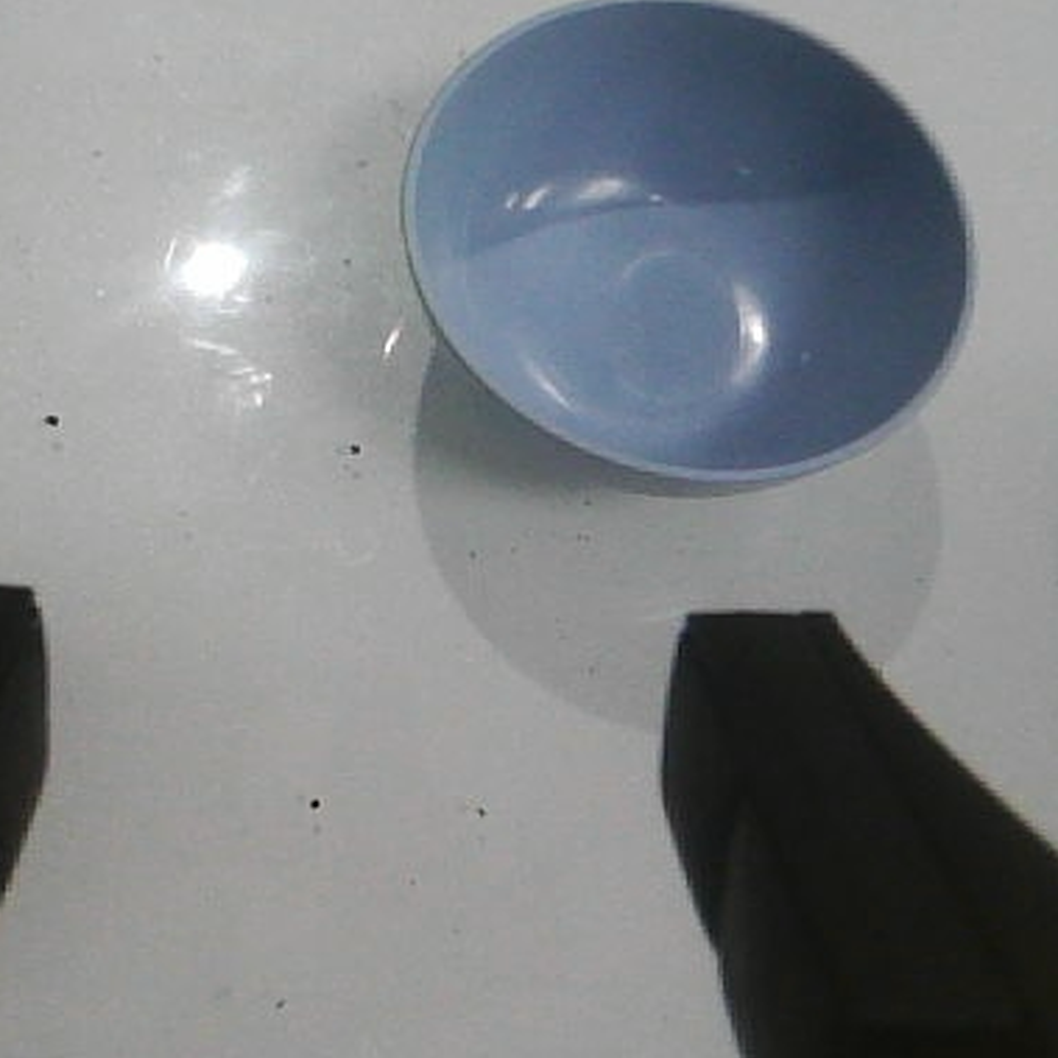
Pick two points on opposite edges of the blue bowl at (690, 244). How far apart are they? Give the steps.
Actual size: about 13.2 cm
Opposite edges: (420, 132), (954, 345)
Apparent size = sqrt((954 - 420)^2 + (345 - 132)^2) = 575 px
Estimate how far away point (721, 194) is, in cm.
37.8
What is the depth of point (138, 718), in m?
0.322
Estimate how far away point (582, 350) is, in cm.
36.6
